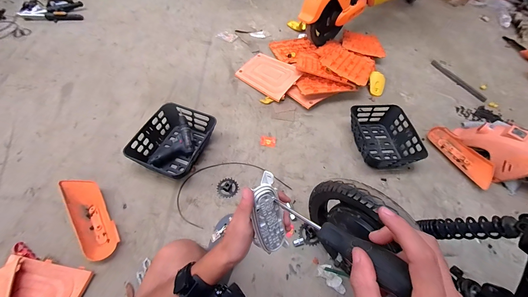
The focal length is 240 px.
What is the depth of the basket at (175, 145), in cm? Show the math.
Edge pixels: (185, 106), (151, 170)
Actual size ≈ 31.3 cm
Apparent size = √((185 - 151)² + (170 - 106)²) = 72 px
Depth = focal length · actual size / apparent size = 240 · 31.3 / 72 = 104.3 cm
